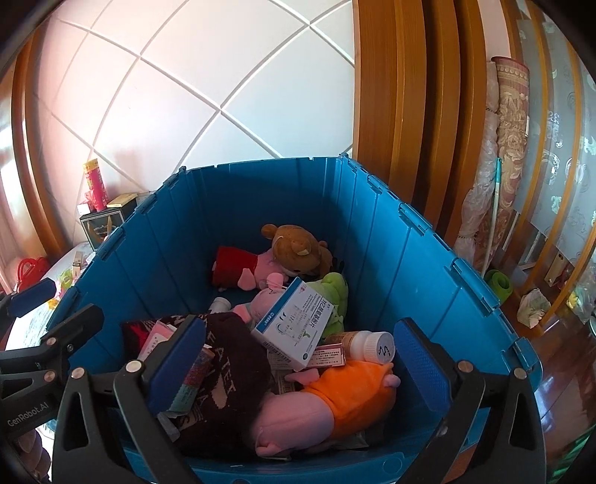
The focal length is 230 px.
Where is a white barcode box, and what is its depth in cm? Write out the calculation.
Pixel: (290, 330)
Edges: (273, 305), (318, 341)
Span in the image = sqrt((318 - 273)^2 + (341 - 305)^2) = 58 px
Actual span ≈ 7.0 cm
Depth = focal length * actual span / span in the image = 230 * 7.0 / 58 = 27.8 cm
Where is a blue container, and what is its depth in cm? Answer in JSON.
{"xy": [152, 269], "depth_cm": 30.3}
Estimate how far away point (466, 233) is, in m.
0.79
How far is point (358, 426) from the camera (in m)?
0.20
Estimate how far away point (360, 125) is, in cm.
58.4
